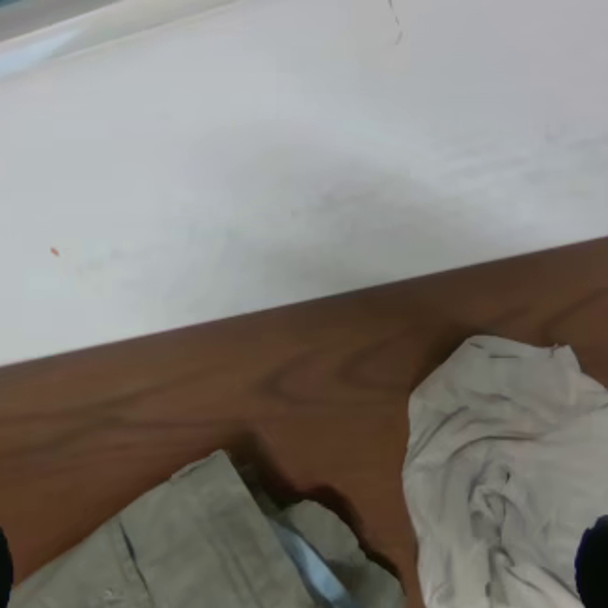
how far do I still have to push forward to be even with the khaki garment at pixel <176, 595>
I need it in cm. 25.4 cm
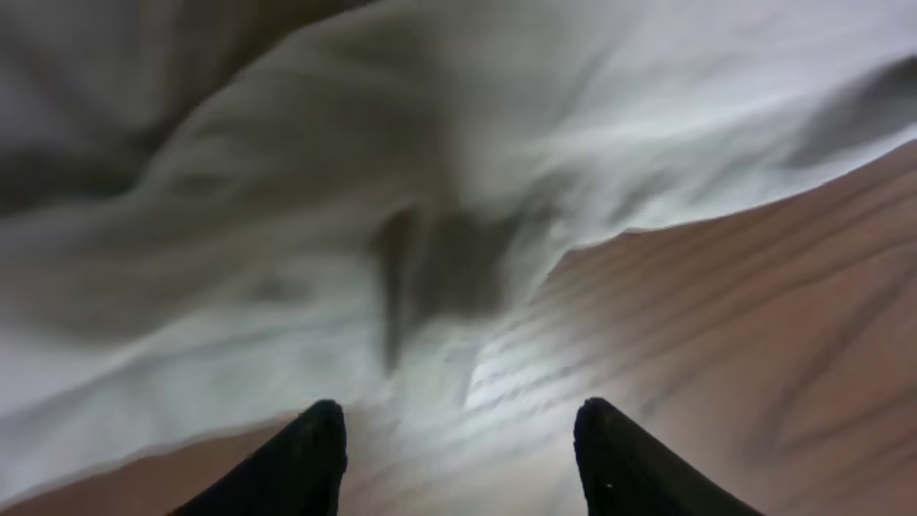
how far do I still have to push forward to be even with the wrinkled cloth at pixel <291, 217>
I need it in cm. 3.9 cm
